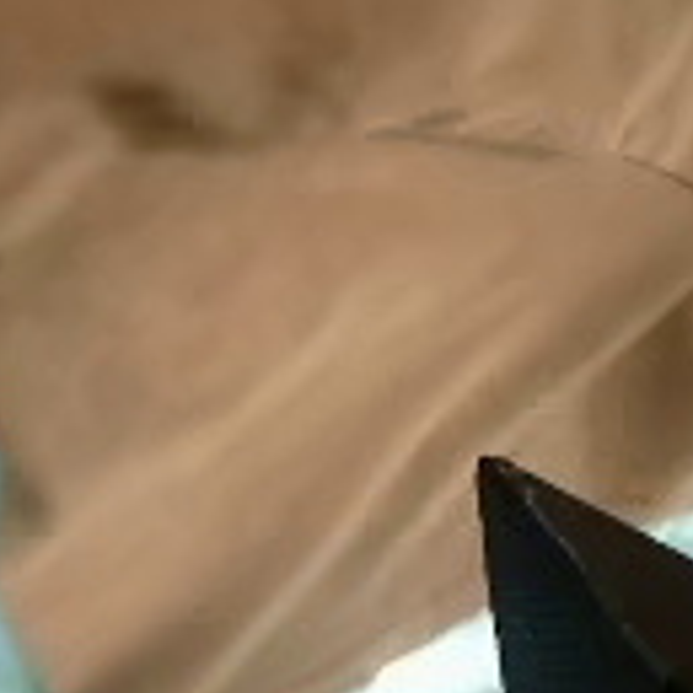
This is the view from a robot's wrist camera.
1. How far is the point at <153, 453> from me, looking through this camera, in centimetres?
21.4 centimetres
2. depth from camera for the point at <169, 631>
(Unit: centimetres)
26.1 centimetres
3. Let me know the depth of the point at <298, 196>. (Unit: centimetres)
18.9 centimetres
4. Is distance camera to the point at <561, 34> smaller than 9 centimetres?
Nope
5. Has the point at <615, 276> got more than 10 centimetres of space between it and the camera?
Yep
